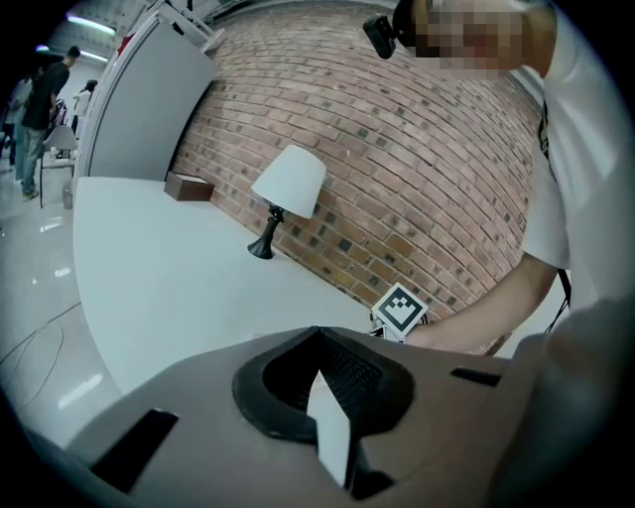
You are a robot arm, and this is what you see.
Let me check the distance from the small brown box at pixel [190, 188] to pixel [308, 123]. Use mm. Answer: 577
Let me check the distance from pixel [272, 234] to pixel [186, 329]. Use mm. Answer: 383
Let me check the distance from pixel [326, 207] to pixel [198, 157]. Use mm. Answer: 819
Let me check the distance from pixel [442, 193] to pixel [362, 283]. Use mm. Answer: 472
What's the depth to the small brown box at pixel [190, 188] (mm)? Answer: 507
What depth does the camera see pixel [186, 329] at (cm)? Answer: 17.5
